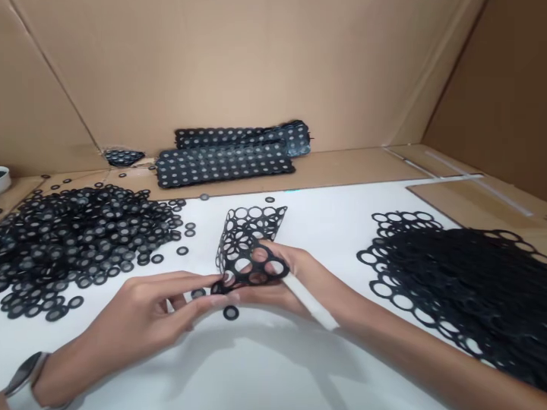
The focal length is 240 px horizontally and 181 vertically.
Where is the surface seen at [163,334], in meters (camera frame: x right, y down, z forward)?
(-0.101, 0.156, 0.225)

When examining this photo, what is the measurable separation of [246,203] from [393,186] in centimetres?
30.9

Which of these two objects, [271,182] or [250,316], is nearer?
[250,316]

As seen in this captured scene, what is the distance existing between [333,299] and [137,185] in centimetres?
45.7

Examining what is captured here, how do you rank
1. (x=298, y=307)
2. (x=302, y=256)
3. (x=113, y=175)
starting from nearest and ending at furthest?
(x=298, y=307) → (x=302, y=256) → (x=113, y=175)

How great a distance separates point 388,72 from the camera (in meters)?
0.513

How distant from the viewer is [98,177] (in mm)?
506

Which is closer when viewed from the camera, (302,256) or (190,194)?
(302,256)

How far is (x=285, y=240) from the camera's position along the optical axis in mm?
420

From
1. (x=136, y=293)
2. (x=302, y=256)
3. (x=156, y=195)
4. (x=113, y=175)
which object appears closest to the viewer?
(x=136, y=293)

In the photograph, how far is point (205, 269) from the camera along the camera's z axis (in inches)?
14.06

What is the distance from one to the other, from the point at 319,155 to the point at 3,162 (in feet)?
2.579

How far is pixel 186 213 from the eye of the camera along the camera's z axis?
0.441m

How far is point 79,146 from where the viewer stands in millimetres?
462

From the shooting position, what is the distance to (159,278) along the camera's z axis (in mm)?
247

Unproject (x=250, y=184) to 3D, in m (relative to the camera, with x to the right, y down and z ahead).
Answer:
(-0.049, -0.058, 0.520)

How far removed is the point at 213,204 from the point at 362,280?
28.1 centimetres

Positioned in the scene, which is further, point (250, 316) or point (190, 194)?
point (190, 194)

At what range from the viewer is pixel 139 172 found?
21.08 inches

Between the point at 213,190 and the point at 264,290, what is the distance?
29.2 centimetres

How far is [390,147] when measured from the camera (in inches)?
28.17

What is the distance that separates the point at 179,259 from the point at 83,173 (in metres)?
0.412

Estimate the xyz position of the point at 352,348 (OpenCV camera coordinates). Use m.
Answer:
(0.076, 0.195, 0.305)
